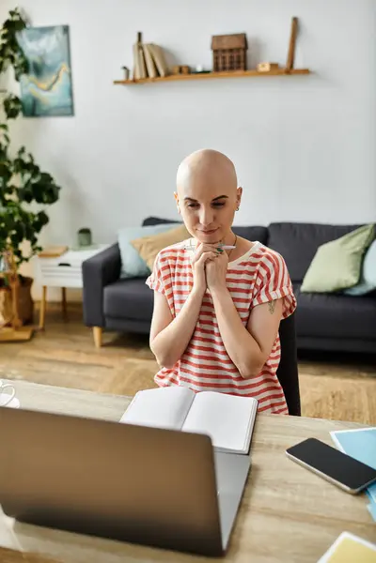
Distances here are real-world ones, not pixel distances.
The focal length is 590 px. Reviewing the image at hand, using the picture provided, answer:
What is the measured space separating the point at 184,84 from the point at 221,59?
0.32 metres

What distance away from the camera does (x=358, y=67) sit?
3.61m

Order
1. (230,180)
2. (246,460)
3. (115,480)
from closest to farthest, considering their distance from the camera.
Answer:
1. (115,480)
2. (246,460)
3. (230,180)

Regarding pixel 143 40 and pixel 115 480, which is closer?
pixel 115 480

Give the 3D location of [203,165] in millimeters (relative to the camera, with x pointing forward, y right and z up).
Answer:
(1237, 33, 244)

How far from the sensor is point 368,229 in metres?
3.42

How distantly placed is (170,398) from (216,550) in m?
0.39

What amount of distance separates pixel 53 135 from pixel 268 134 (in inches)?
61.4

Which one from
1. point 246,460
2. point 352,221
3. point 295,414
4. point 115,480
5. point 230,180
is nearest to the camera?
point 115,480

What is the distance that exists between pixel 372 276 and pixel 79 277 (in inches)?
71.5

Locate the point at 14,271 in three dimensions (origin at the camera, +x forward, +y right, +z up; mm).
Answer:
(3764, -1110, 63)

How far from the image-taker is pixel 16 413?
77cm

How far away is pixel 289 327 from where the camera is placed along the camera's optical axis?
1.52 metres

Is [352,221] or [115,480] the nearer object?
[115,480]

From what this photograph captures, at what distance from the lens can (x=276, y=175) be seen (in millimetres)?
3896

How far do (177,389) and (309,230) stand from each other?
267 cm

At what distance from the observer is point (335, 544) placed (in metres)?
0.83

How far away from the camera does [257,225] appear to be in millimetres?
3973

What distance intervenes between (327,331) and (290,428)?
209 cm

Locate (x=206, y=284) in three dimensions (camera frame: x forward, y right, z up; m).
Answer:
(1.35, 0.04, -0.01)

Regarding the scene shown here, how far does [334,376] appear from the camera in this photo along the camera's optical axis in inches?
124

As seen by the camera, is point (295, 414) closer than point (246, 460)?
No

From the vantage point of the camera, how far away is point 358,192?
3.78 meters
